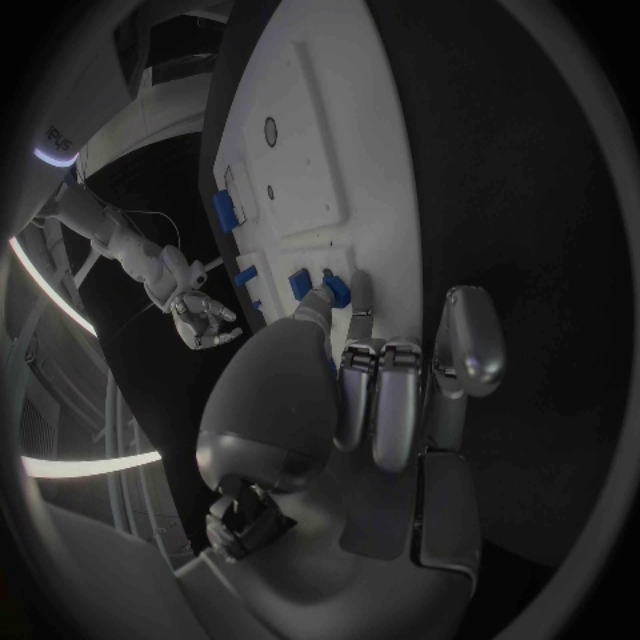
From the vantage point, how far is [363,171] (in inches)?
3.77

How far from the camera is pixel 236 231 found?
33.3cm

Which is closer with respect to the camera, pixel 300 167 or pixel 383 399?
pixel 383 399

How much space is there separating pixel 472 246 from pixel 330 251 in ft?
0.328

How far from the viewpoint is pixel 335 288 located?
139mm

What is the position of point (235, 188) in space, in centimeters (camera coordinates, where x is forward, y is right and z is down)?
(20.6, -12.0, -14.7)

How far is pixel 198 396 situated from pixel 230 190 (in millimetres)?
1439

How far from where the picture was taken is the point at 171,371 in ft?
3.426

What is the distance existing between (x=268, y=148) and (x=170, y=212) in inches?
60.33

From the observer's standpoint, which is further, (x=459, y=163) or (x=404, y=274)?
(x=404, y=274)

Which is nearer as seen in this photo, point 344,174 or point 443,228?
point 443,228

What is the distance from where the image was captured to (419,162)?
0.074 m

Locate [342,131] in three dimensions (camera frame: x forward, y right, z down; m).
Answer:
(0.091, 0.012, -0.098)

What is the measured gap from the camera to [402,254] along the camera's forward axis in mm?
103

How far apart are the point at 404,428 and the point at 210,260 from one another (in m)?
1.727

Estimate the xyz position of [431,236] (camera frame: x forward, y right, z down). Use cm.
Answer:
(8.9, 6.2, -4.0)

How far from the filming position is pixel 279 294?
28.9cm

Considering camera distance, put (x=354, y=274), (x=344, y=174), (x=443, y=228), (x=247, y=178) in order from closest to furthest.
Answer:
(x=443, y=228) → (x=344, y=174) → (x=354, y=274) → (x=247, y=178)

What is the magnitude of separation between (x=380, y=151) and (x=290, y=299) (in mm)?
207

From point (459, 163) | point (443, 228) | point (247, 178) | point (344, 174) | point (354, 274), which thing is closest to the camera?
point (459, 163)

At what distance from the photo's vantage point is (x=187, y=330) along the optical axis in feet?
1.073

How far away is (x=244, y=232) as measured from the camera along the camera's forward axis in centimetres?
29.8

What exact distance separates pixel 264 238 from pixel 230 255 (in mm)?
319
